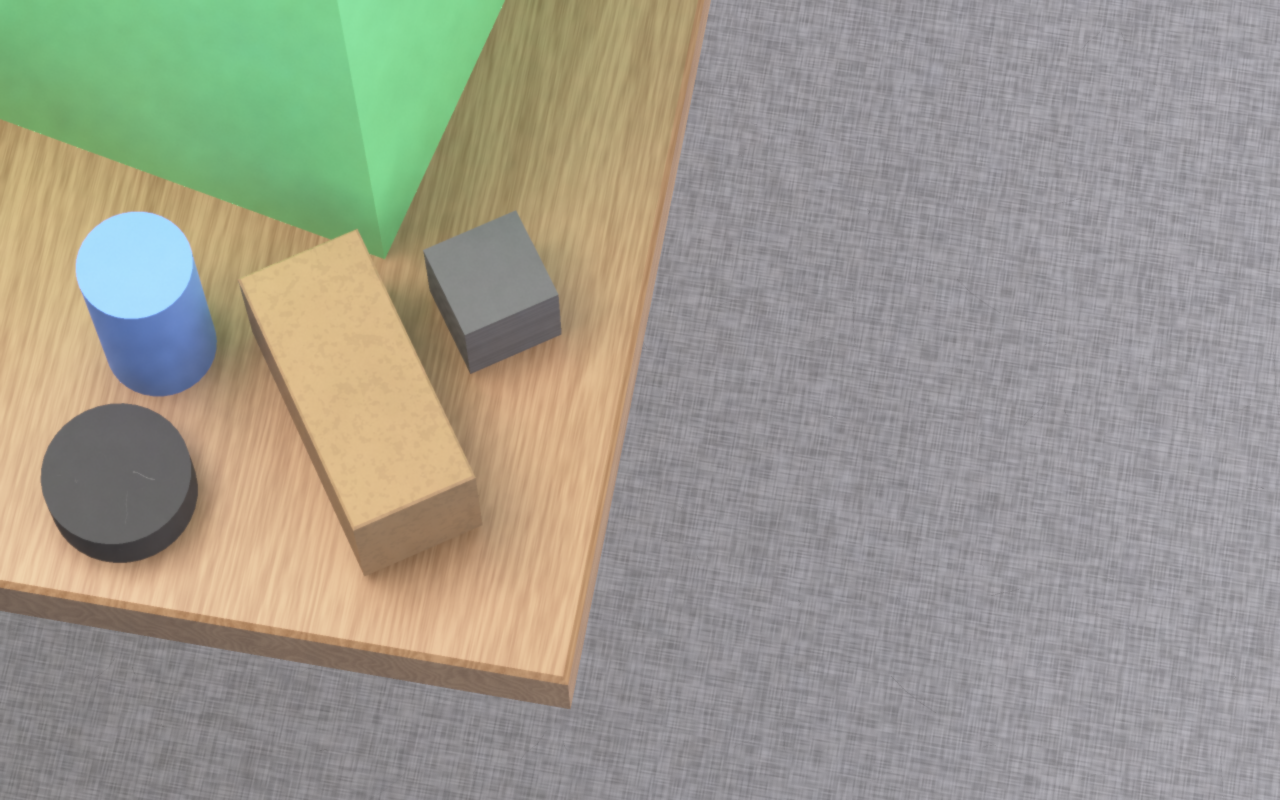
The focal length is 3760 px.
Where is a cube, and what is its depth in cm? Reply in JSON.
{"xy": [493, 291], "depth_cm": 121.5}
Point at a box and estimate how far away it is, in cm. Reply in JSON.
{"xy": [361, 402], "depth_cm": 118.9}
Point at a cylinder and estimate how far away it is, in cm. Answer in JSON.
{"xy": [147, 303], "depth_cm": 118.0}
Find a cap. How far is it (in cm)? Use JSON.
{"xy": [119, 483], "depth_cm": 120.8}
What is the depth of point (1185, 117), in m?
1.995
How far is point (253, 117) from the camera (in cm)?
119.0
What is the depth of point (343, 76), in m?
1.133
